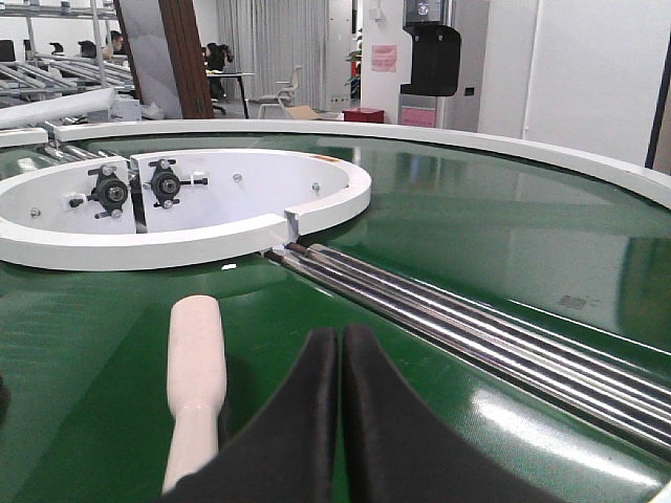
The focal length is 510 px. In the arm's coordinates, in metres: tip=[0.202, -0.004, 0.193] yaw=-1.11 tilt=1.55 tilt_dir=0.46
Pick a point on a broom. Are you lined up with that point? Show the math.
Broom: pixel (196, 368)
Where the gripper would land, going straight down: below the picture
Offset right in the picture: about -0.087 m
Offset up in the picture: about 0.180 m
Picture right, in the arm's axes = (cos(yaw), sin(yaw)) = (cos(-1.11), sin(-1.11)) = (0.445, -0.896)
Picture up, in the arm's axes = (-sin(yaw), cos(yaw)) = (0.896, 0.445)
Move = offset right * picture right + offset up * picture up = -0.087 * (0.445, -0.896) + 0.180 * (0.896, 0.445) = (0.123, 0.158) m
Goal = tip + move = (0.202, -0.004) + (0.123, 0.158) = (0.325, 0.154) m
Length of the move = sqrt(0.123^2 + 0.158^2) = 0.200 m
Lined up (within 0.02 m)? 0.200 >= 0.02, so no
